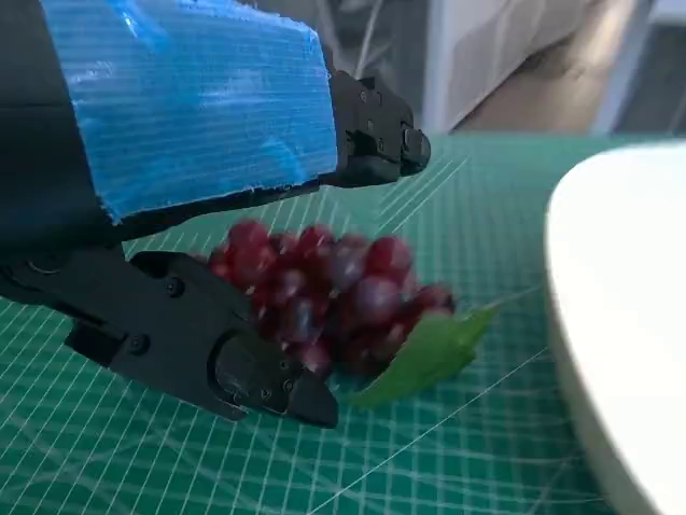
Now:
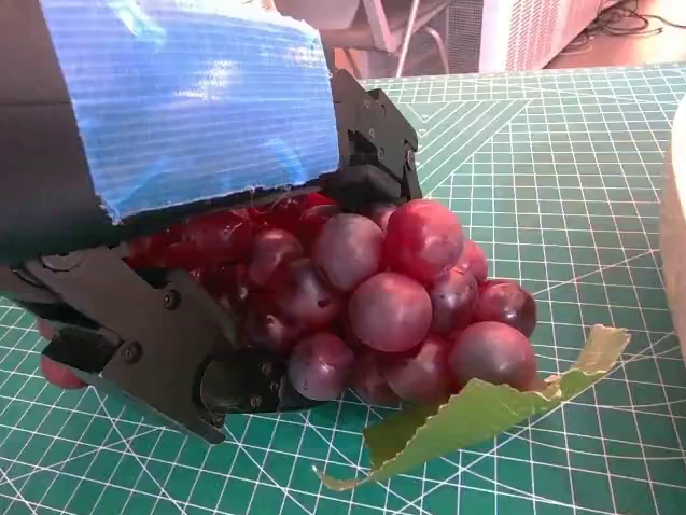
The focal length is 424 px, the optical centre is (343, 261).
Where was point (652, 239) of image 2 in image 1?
[539, 277]
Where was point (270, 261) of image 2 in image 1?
[282, 299]
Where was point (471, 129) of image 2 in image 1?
[416, 187]
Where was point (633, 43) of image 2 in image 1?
[555, 87]
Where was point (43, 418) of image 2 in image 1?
[87, 423]
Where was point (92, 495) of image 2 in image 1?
[140, 476]
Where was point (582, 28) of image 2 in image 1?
[512, 71]
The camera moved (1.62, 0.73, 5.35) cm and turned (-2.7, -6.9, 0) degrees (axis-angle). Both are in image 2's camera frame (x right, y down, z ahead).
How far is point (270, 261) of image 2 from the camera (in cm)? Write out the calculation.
In image 1: (282, 299)
Lens distortion: small
With the camera's turn undone = (282, 299) rotated by (2.7, 6.9, 0) degrees = (334, 279)
Disparity in x = 334 - 270 = 64 px
Pixels from centre = 334 - 343 = -9 px
Depth = (focal length · move right - pixels from centre · move ahead) / disparity = (424 · 1.62 - (-9) · 5.35) / 64 = (686.88 - (-48.15)) / 64 = 735.03 / 64 = 11.5 cm
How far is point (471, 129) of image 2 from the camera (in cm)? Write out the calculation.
In image 1: (416, 187)
Lens distortion: small
With the camera's turn undone = (416, 187) rotated by (2.7, 6.9, 0) degrees = (471, 164)
Disparity in y = 164 - 129 = 35 px
Pixels from centre = 164 - 261 = -97 px
Depth = (focal length · move down - pixels from centre · move ahead) / disparity = (424 · 0.73 - (-97) · 5.35) / 35 = (309.52 - (-518.95)) / 35 = 828.47 / 35 = 23.7 cm
